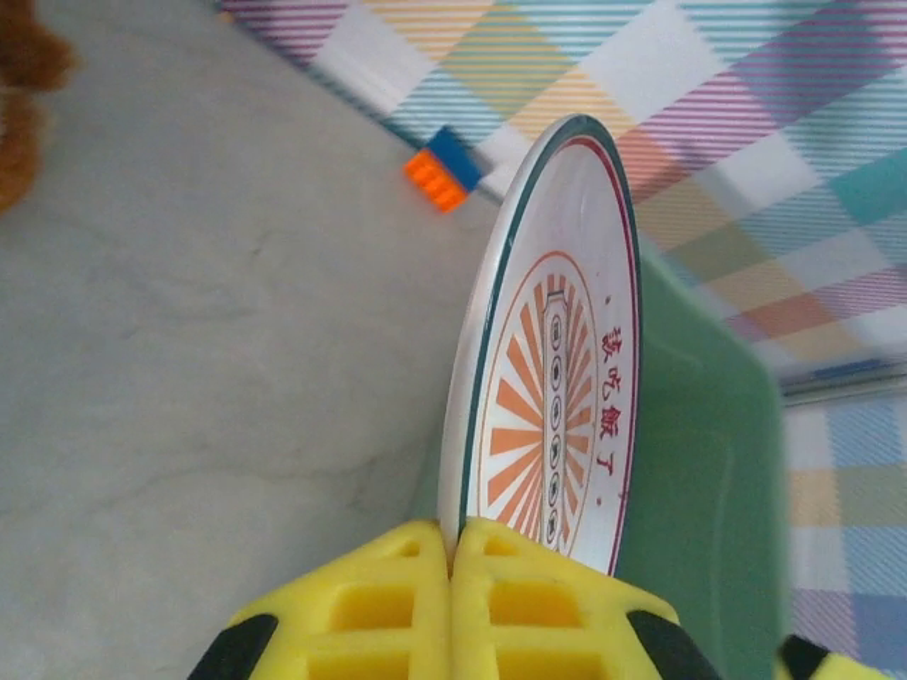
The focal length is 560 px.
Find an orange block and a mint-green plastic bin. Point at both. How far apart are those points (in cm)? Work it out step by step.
Orange block: at (427, 170), depth ≈ 53.9 cm
Mint-green plastic bin: at (703, 530), depth ≈ 51.5 cm
Difference in the image plane ≈ 42.8 cm
Depth difference = 53.9 − 51.5 = 2.4 cm
Straight-line distance = √(difference in the image plane² + depth difference²) = √(42.8² + 2.4²) = 42.9 cm
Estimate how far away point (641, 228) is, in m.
0.641
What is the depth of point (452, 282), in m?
0.552
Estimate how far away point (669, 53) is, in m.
0.452
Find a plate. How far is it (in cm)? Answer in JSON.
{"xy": [540, 421], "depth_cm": 16.4}
